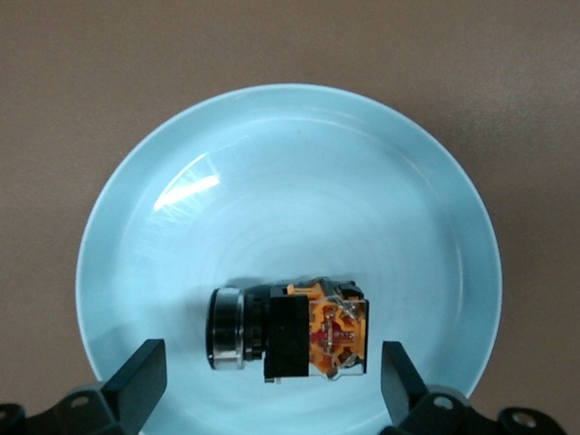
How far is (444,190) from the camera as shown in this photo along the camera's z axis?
15.9cm

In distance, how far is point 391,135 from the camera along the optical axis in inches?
6.12

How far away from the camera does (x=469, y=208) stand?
156mm

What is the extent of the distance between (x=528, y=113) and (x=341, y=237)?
10.4 cm

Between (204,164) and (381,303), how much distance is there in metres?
0.10

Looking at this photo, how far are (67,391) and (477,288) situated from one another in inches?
8.21

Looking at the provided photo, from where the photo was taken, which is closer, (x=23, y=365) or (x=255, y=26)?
(x=255, y=26)

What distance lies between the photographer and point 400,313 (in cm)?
17.5

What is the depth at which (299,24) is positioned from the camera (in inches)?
6.41

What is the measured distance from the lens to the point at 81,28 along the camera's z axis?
163 mm

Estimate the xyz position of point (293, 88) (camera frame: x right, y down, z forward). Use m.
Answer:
(0.001, -0.053, 0.150)

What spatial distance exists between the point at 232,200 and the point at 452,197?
98mm

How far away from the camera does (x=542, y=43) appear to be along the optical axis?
6.43 inches

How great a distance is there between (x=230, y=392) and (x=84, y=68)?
16.7 centimetres

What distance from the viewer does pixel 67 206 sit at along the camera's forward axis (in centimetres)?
17.4

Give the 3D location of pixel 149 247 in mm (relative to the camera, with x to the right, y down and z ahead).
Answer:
(-65, 14, 170)

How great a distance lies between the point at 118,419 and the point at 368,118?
5.52 inches

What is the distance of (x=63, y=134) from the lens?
0.556 feet

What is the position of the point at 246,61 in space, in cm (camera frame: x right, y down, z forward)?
(-2.0, -7.0, 16.5)

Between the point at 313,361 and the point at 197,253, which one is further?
the point at 197,253
